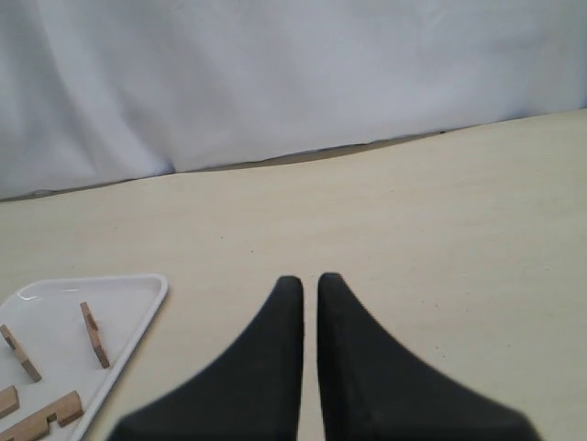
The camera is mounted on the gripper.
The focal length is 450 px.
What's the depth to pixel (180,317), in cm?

43.8 cm

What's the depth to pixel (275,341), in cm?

8.2 cm

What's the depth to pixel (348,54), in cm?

62.6 cm

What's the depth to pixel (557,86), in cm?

66.2 cm

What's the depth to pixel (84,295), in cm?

50.0 cm

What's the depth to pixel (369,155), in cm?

67.5 cm

